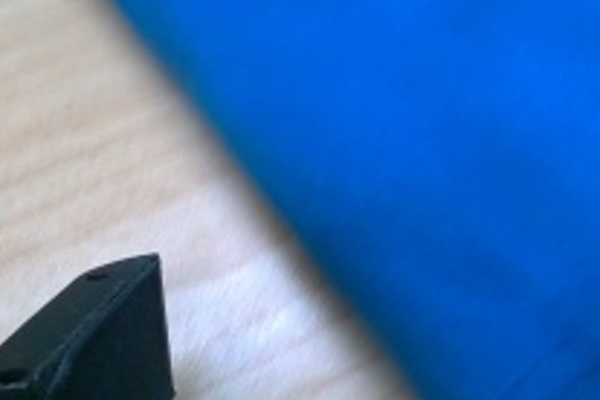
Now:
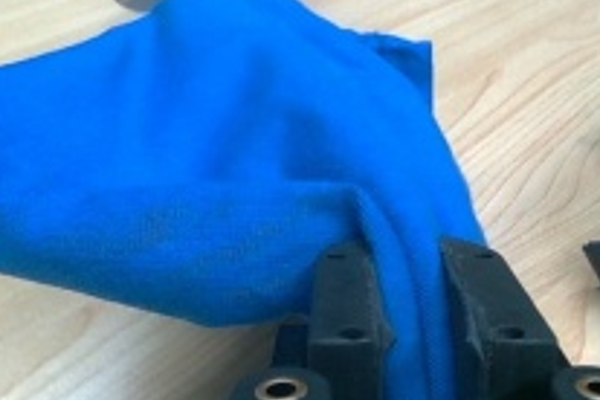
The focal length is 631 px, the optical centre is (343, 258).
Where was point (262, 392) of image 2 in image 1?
on the gripper
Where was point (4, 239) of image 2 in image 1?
moved
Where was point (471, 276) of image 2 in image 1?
on the gripper
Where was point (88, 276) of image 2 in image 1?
moved
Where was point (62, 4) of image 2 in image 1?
out of view
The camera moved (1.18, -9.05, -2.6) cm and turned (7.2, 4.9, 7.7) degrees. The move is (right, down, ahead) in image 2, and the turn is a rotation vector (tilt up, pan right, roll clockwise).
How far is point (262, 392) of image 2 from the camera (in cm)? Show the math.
In image 1: it moves with the camera, so can't triangulate
Depth ≈ 6.8 cm
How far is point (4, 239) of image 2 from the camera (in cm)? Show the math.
In image 1: it moved, so can't triangulate
Depth ≈ 9.8 cm
